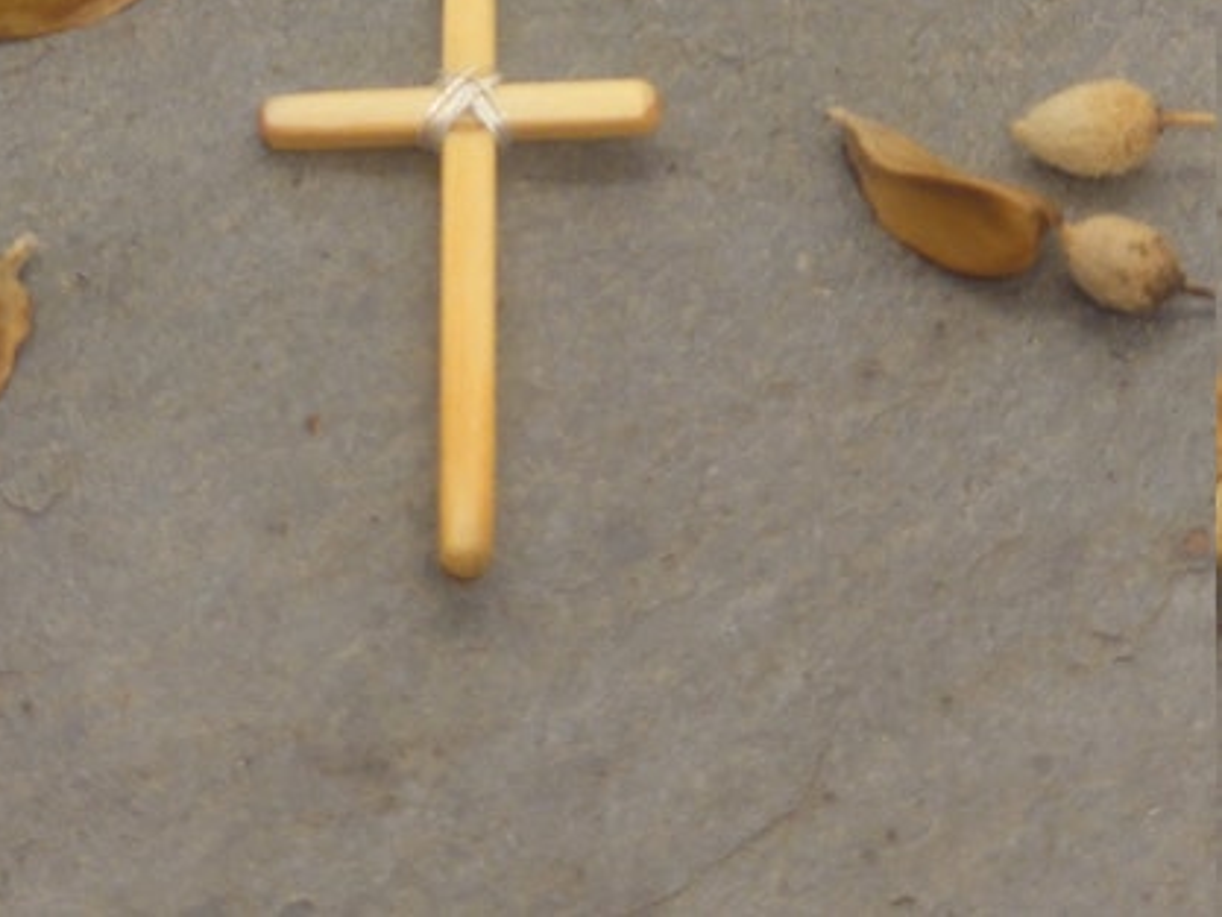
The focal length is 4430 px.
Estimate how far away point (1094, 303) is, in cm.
28.9
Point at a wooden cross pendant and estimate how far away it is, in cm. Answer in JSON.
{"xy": [461, 183], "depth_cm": 28.8}
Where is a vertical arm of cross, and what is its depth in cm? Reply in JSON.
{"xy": [470, 256], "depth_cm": 28.7}
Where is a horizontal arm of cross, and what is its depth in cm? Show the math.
Position in the image: (414, 106)
Edges: (262, 121), (660, 106)
Span in pixels = √((660 - 262)² + (121 - 106)²) = 398 px
Real span ≈ 2.6 cm
Distance from the camera = focal length · real span / span in pixels = 4430 · 2.6 / 398 = 28.9 cm
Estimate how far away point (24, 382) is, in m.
0.291
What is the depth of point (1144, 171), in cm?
29.4
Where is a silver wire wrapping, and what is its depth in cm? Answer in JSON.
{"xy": [464, 106], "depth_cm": 29.0}
